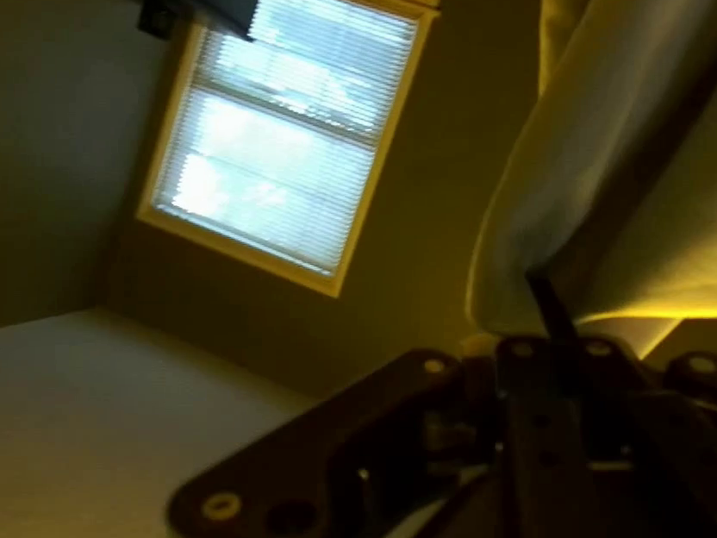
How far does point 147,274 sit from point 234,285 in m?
0.393

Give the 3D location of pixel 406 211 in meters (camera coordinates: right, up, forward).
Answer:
(0.180, 0.214, 2.343)

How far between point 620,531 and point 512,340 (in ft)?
0.168

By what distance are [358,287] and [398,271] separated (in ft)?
0.578

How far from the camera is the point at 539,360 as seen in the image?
0.401 feet

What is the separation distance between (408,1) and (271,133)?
0.698m

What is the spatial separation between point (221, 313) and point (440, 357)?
2594mm

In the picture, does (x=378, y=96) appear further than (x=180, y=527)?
Yes

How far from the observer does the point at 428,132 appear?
2.264 meters

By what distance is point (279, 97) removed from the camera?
2.373 meters

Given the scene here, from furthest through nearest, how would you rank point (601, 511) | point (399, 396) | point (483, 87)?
1. point (483, 87)
2. point (399, 396)
3. point (601, 511)

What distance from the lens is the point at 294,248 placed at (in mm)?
2500

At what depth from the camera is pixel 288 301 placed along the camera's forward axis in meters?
2.550

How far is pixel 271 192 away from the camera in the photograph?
2.476 meters

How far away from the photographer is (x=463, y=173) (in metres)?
2.258

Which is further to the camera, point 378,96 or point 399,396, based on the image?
point 378,96

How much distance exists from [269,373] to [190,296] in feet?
1.493

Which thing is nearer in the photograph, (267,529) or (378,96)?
(267,529)

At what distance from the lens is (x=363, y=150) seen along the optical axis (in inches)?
91.97

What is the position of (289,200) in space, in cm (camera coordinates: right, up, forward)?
(-26.1, 26.5, 246.0)

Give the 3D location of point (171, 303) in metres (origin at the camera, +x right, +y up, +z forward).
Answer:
(-0.776, -0.141, 2.701)

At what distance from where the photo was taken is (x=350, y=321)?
8.189ft

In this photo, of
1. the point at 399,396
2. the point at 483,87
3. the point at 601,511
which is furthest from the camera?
the point at 483,87
